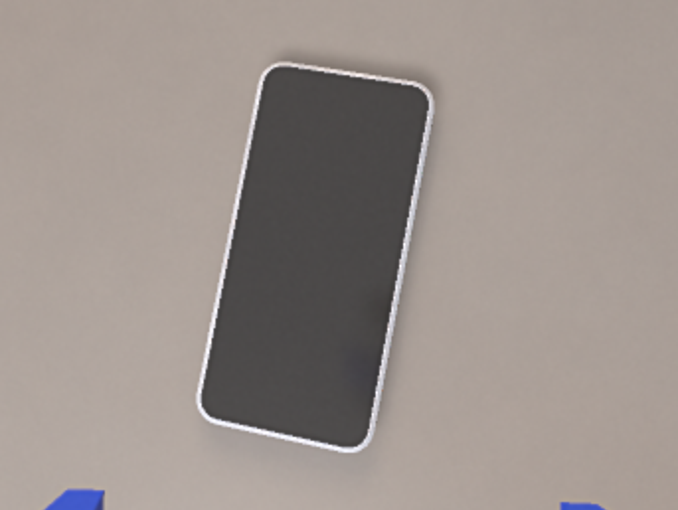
Query: If I'm looking through this camera, how far away is the point at (649, 340)? Round it.
Result: roughly 0.32 meters
Query: What is the depth value of the point at (609, 248)? Round it.
Result: roughly 0.33 meters
Query: How far from the camera would you say the point at (414, 281) is? Round it.
Result: roughly 0.33 meters
Query: How far is the phone at (315, 255) to the point at (609, 248)? Round it.
Result: roughly 0.11 meters
Query: Give me the range from the camera to the phone at (315, 255). Round it.
Result: roughly 0.33 meters
Query: Give me the depth of the point at (74, 111). Round it.
Result: roughly 0.35 meters
Query: i need the depth for the point at (471, 8)
Round it.
Result: roughly 0.34 meters
Query: If I'm looking through this camera, how far away is the point at (425, 66)? Round it.
Result: roughly 0.34 meters
